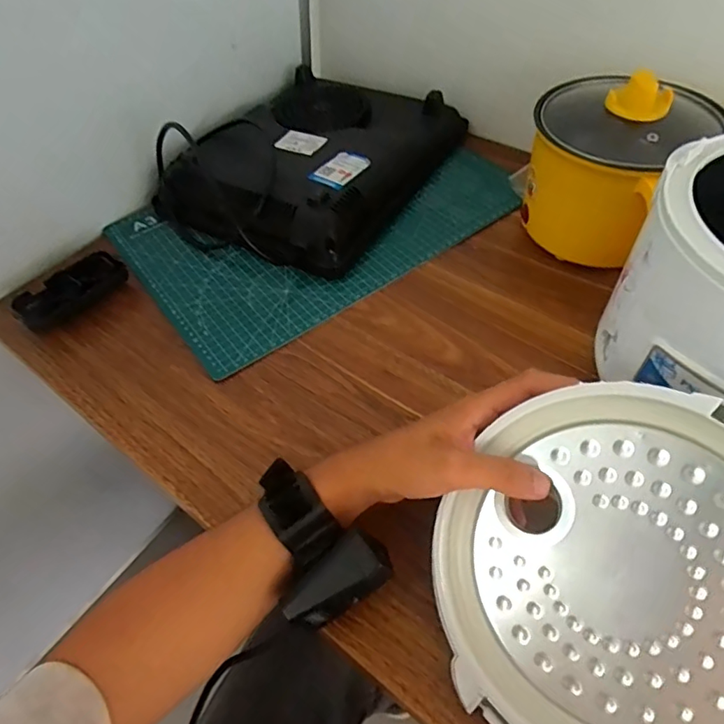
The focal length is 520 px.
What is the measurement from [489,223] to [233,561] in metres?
0.455

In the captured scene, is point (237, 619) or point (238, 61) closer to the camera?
point (237, 619)

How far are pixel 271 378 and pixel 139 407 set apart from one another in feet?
0.393

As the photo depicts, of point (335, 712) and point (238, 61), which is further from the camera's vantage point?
point (238, 61)

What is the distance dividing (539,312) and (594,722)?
0.341m

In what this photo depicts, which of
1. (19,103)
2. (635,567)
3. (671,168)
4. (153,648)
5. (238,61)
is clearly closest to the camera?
(635,567)

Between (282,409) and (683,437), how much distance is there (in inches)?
11.68

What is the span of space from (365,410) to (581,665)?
0.782ft

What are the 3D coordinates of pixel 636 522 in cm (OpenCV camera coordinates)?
(14.7, 8.6, 27.9)

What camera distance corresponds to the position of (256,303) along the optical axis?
20.91 inches

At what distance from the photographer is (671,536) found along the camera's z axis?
26.8cm

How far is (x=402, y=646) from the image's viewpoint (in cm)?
33.8

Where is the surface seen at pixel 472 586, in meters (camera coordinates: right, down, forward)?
(0.068, 0.138, 0.320)

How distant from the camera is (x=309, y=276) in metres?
0.548

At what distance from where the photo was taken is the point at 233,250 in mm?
581

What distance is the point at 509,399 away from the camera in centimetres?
32.6

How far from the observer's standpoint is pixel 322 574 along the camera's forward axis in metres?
0.322

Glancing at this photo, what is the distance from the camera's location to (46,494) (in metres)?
0.802

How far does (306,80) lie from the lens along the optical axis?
73.0 cm

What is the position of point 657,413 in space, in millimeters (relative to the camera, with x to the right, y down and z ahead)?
(157, 27, 276)

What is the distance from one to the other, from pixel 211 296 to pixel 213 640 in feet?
1.097

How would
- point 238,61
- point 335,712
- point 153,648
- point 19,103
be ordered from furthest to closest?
point 238,61 → point 335,712 → point 19,103 → point 153,648

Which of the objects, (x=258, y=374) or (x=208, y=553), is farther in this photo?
(x=258, y=374)
